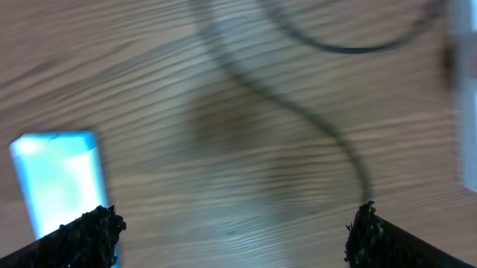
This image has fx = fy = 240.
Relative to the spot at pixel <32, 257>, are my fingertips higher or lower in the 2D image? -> higher
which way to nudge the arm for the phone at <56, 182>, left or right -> left
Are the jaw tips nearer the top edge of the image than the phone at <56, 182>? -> no
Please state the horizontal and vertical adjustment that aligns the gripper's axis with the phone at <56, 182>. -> 7.0 inches left, 2.8 inches down
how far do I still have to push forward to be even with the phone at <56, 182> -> 4.7 inches
